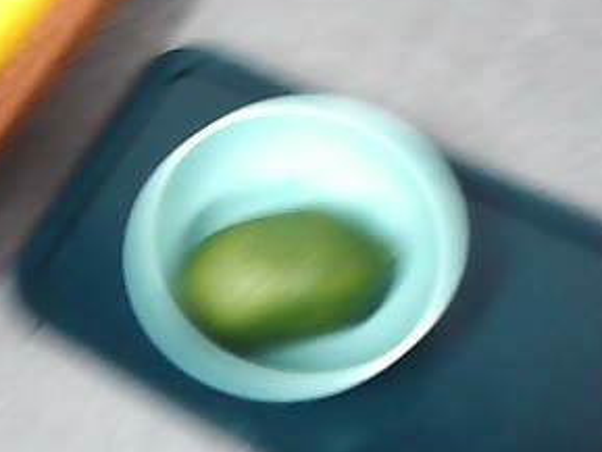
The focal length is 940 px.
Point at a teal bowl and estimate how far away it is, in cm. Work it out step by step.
Pixel: (296, 153)
Endpoints: (187, 139), (402, 355)
Size in pixels = √((402 − 187)² + (355 − 139)²) = 305 px
True size ≈ 11.8 cm
Depth = focal length × true size / size in pixels = 940 × 11.8 / 305 = 36.4 cm
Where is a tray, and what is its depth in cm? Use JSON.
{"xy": [505, 440], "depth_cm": 36.9}
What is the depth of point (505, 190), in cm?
40.1
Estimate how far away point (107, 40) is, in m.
0.461
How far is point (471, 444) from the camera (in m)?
0.370
